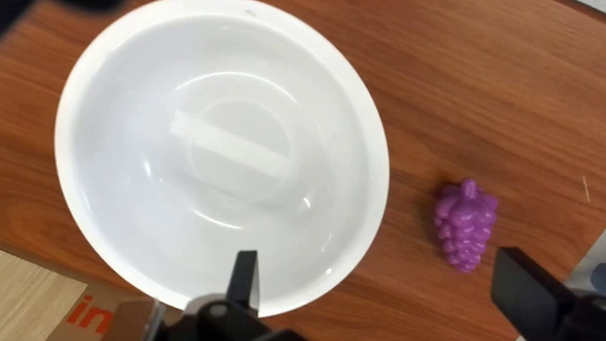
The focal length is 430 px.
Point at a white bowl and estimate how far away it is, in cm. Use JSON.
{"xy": [222, 161], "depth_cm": 34.3}
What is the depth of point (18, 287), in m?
0.396
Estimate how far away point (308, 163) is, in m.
0.331
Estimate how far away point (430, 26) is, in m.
0.298
